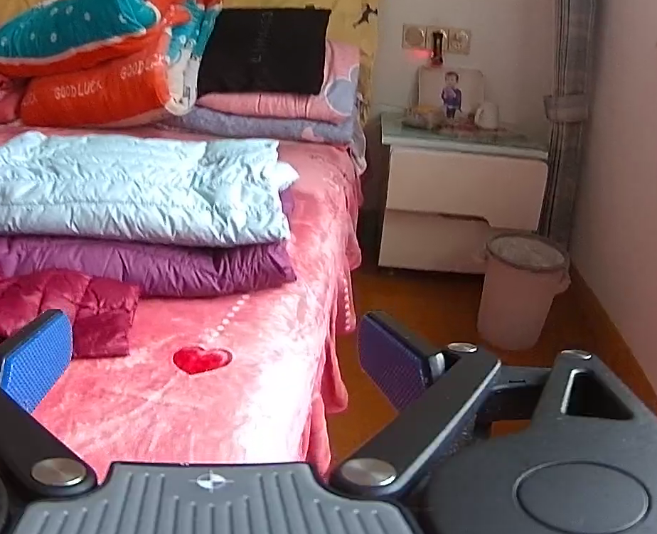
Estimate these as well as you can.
Out of the point at (135, 377) and the point at (198, 86), which is closer in?
Options: the point at (135, 377) | the point at (198, 86)
the point at (135, 377)

Out of the point at (161, 365) and the point at (302, 44), which is closer in?
Options: the point at (161, 365) | the point at (302, 44)
the point at (161, 365)

Out of the point at (431, 484) and the point at (604, 107), which is closer in?
Options: the point at (604, 107) | the point at (431, 484)
the point at (431, 484)

what is distance of the point at (408, 219) to the camera
Options: 3.21m | 1.57m
1.57m

Not the pixel distance, the real one: how far is the point at (604, 107) from the point at (198, 86)?
Options: 1.20m | 5.51m | 2.57m
1.20m

